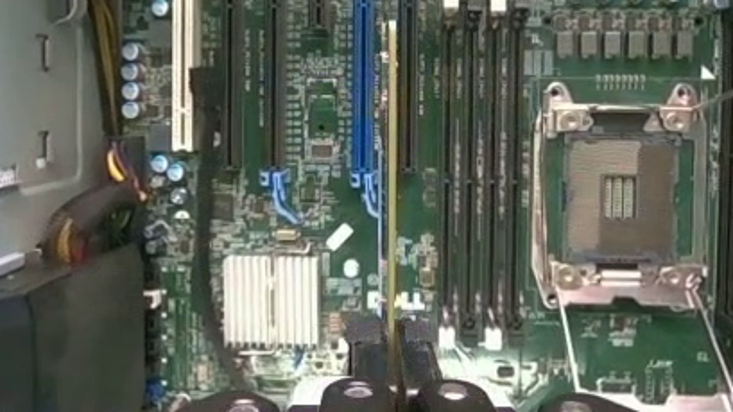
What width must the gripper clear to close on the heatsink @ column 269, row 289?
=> 45 mm
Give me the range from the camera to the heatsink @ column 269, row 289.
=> 328 mm
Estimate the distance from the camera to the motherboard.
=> 321 mm
